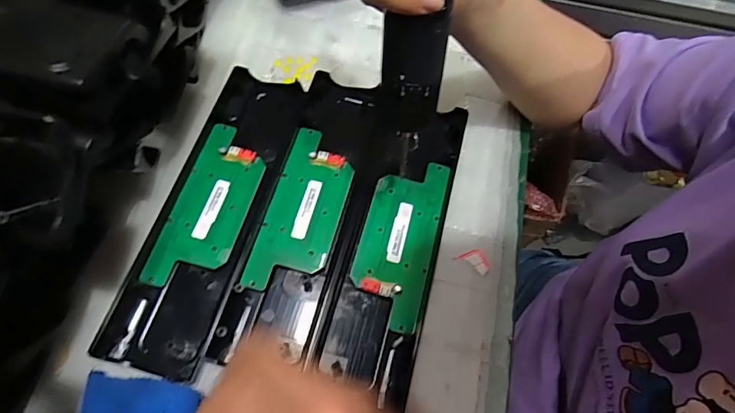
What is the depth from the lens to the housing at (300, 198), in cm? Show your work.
Edges: (317, 71), (305, 356)
Real size parallel to the image plane ≈ 22.3 cm
Size in pixels = sqrt((317 - 305)^2 + (356 - 71)^2) = 285 px
Focal length ≈ 430 px
Depth = focal length * real size / size in pixels = 430 * 22.3 / 285 = 33.6 cm
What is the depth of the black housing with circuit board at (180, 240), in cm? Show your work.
Edges: (288, 85), (138, 370)
Real size parallel to the image plane ≈ 24.7 cm
Size in pixels = sqrt((288 - 138)^2 + (370 - 85)^2) = 322 px
Depth = focal length * real size / size in pixels = 430 * 24.7 / 322 = 33.0 cm
